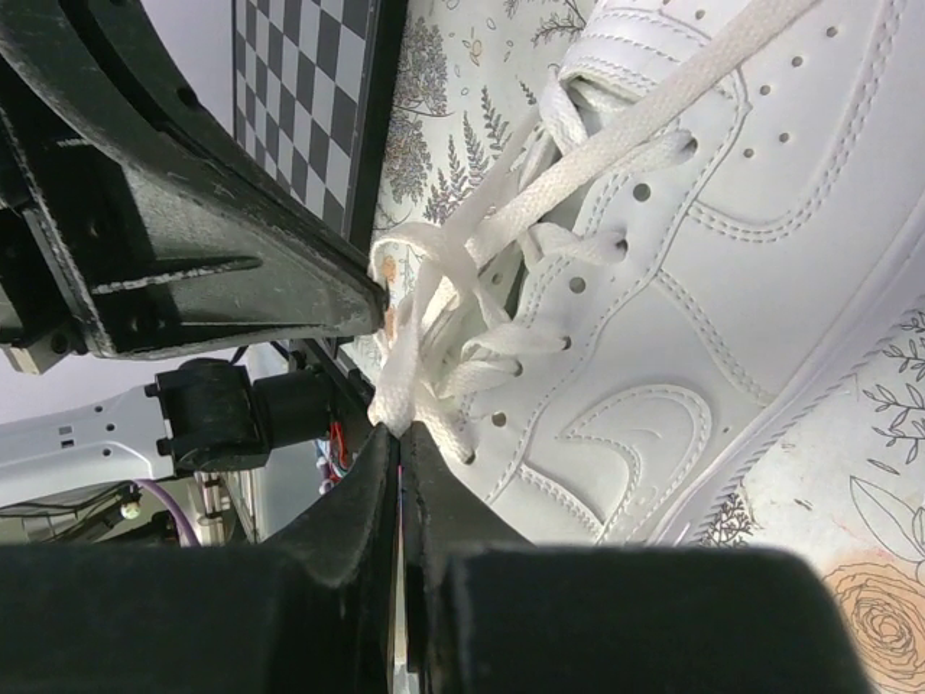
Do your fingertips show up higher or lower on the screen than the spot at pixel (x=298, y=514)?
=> higher
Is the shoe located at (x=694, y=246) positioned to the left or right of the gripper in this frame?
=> right
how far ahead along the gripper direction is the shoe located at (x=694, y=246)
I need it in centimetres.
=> approx. 3 cm
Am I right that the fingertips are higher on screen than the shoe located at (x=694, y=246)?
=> no
